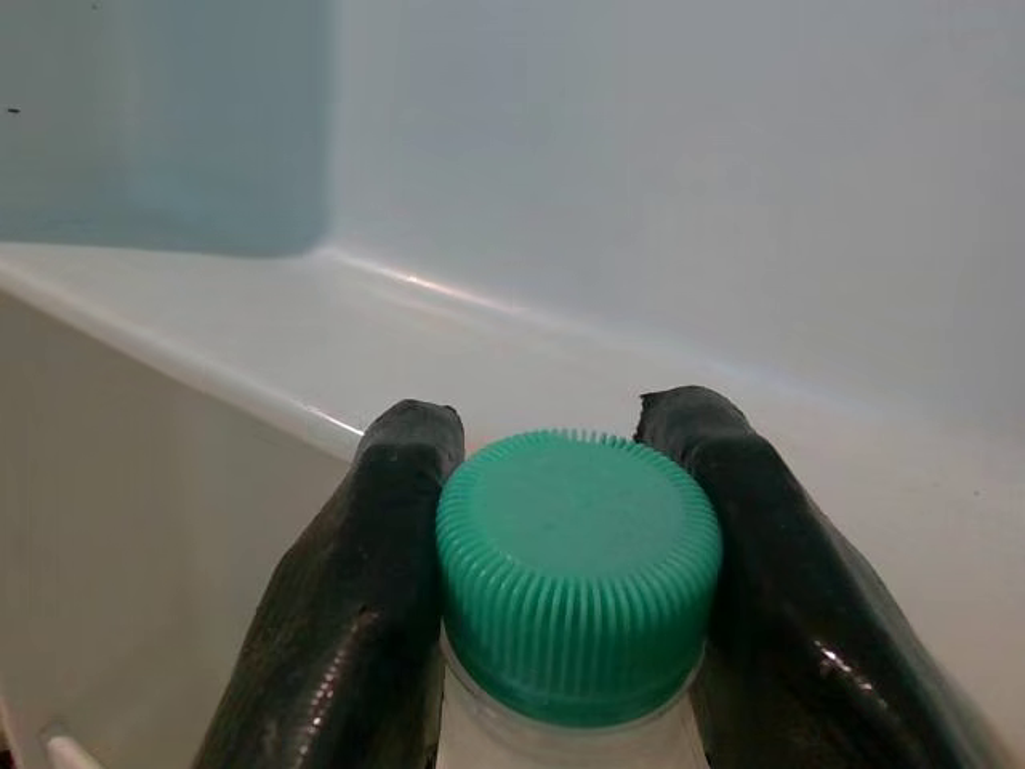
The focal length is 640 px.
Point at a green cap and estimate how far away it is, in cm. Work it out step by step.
Location: (582, 548)
Opposite edges: (578, 433), (578, 724)
Size in pixels = 724 - 433 = 291 px
True size ≈ 3.2 cm
Distance from the camera = focal length * true size / size in pixels = 640 * 3.2 / 291 = 7.0 cm
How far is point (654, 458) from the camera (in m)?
0.077
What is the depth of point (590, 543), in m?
0.065
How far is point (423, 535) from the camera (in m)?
0.066
